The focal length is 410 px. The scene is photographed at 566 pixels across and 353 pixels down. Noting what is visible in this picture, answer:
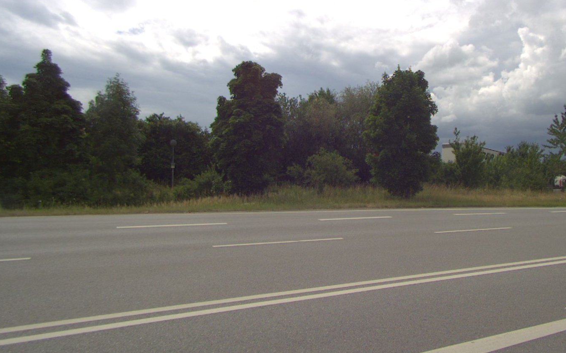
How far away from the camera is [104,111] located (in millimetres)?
25515

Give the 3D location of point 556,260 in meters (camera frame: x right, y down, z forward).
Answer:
(4.66, 1.39, 6.72)

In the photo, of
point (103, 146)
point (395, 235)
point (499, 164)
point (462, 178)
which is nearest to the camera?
point (395, 235)

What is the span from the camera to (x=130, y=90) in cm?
2737

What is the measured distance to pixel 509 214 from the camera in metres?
14.7

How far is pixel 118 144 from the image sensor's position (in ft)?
82.6

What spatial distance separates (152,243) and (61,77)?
20347 mm

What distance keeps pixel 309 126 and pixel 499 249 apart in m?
25.8

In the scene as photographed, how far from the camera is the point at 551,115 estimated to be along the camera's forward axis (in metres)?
37.0

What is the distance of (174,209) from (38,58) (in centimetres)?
1417

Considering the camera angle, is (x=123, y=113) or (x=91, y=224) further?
(x=123, y=113)

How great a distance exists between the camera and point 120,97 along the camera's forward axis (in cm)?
2642

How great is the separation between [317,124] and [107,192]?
16734mm

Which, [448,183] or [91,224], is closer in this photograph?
[91,224]

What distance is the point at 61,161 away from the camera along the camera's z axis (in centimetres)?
2395

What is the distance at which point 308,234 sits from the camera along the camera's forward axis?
950cm

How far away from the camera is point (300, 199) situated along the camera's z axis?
2171cm

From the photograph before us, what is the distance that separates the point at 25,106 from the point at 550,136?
41.3 m

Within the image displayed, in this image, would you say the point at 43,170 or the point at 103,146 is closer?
the point at 43,170

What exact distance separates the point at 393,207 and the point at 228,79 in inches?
544

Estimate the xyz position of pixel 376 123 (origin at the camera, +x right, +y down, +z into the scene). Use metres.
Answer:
(5.90, -3.24, 25.70)

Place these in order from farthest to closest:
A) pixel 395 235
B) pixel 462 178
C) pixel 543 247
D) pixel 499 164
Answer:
pixel 499 164 > pixel 462 178 > pixel 395 235 > pixel 543 247

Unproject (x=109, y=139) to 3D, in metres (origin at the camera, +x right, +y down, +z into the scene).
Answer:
(-9.97, -2.07, 24.86)
